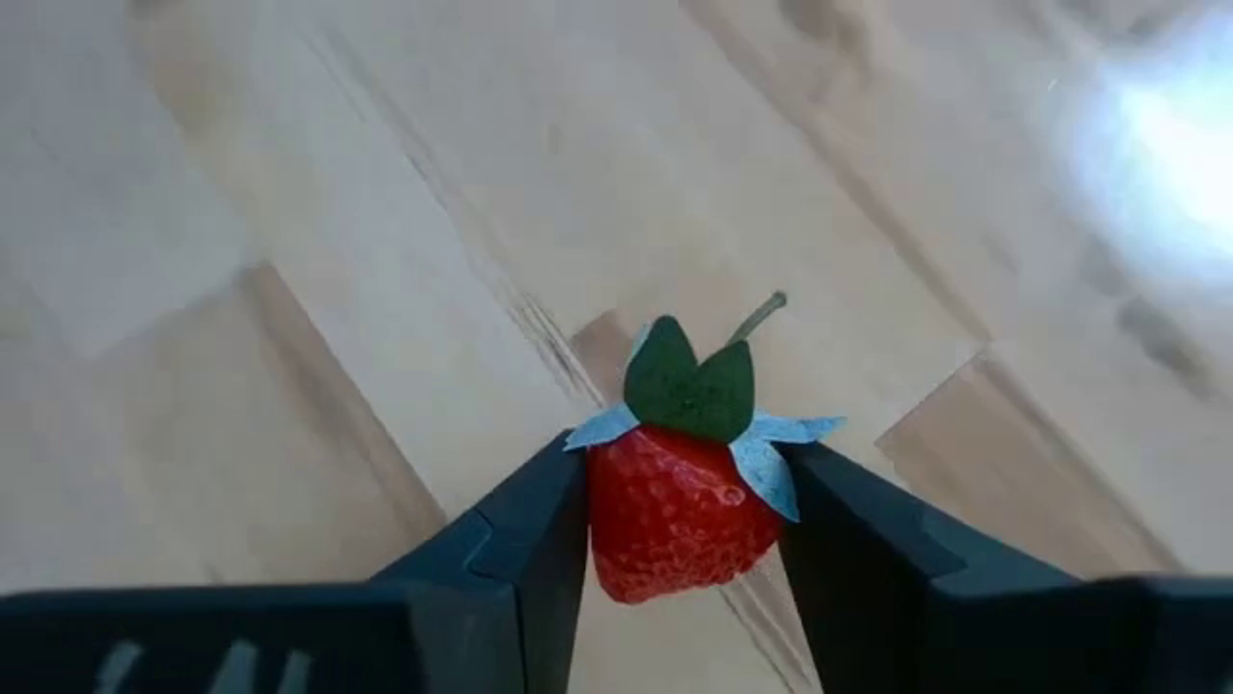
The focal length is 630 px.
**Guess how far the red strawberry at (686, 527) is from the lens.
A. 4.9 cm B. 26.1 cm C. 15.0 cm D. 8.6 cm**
D

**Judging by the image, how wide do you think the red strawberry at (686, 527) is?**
2.3 cm

